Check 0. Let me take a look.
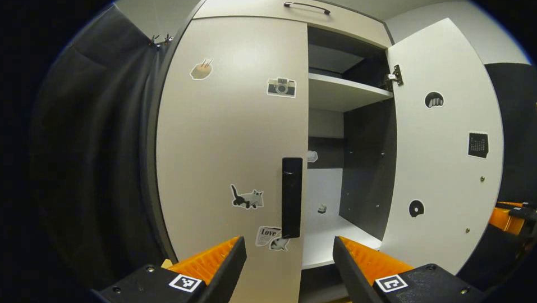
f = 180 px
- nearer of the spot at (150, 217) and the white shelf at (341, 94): white shelf at (341, 94)
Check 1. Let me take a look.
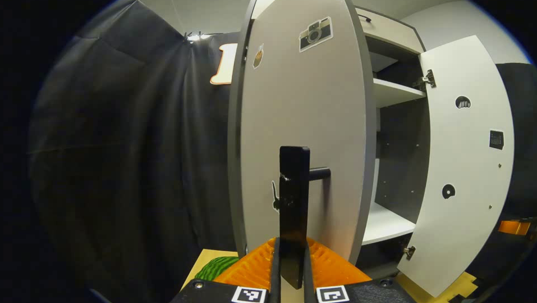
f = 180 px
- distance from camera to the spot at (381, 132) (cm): 58.2
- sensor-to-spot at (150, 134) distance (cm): 60.4
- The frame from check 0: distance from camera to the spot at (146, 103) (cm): 70.7
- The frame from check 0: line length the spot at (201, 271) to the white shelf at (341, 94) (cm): 44.4
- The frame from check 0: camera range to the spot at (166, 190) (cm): 24.7
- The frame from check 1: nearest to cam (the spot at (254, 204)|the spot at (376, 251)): spot at (254, 204)
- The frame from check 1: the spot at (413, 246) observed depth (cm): 32.1
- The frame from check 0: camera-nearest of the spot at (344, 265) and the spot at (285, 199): spot at (344, 265)
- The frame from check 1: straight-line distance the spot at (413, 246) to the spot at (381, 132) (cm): 48.2
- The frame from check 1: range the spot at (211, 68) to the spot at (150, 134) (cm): 50.1
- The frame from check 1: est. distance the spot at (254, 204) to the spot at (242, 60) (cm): 28.7
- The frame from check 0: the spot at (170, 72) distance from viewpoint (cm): 24.4
